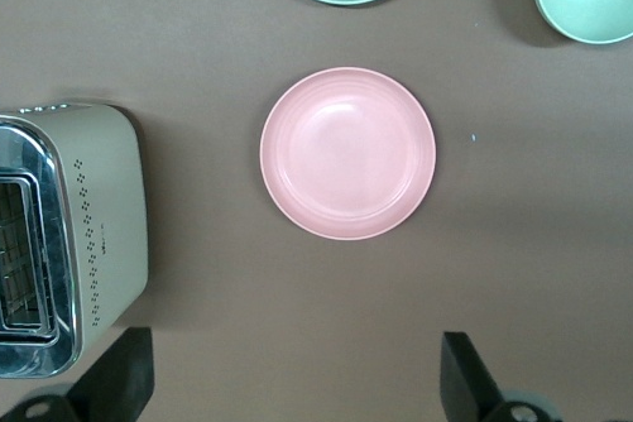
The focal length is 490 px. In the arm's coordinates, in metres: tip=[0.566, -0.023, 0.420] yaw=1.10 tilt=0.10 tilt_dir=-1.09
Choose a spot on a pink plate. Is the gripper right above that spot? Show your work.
Pink plate: at (348, 154)
Spot straight below the gripper: (340, 166)
Gap right in the image ~ 0.009 m
Gap up in the image ~ 0.013 m
Image right, in the arm's axes = (cos(yaw), sin(yaw)) = (cos(1.10), sin(1.10)) = (0.454, 0.891)
Image up, in the arm's axes = (-sin(yaw), cos(yaw)) = (-0.891, 0.454)
Move = gap right * image right + gap up * image up = 0.009 * (0.454, 0.891) + 0.013 * (-0.891, 0.454) = (-0.007, 0.014) m
New position = tip + move = (0.566, -0.023) + (-0.007, 0.014) = (0.559, -0.009) m
Distance to move = sqrt((-0.007)**2 + 0.014**2) = 0.016 m
Lined up (within 0.02 m)? 0.016 < 0.02, so yes
